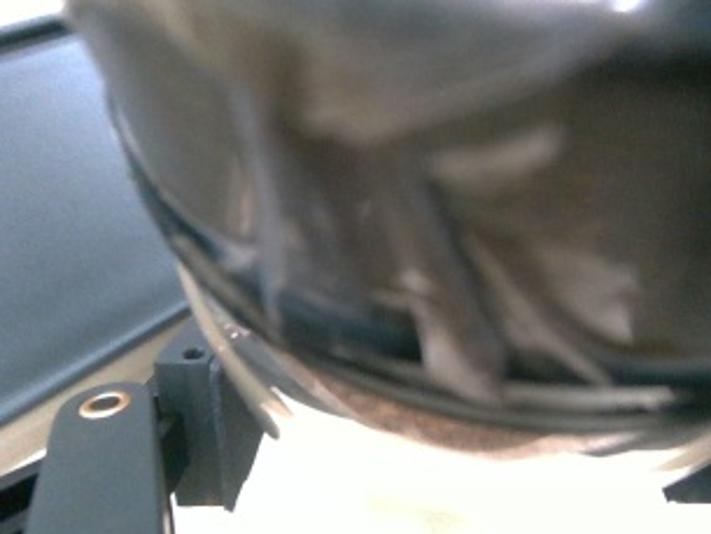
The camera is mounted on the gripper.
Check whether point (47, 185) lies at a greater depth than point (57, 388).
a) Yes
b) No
a
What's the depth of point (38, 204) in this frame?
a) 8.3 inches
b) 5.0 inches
a
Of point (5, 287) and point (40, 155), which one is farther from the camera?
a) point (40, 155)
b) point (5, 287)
a
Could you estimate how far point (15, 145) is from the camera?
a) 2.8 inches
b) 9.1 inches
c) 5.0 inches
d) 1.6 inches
b
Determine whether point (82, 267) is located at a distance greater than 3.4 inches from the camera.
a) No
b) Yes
b
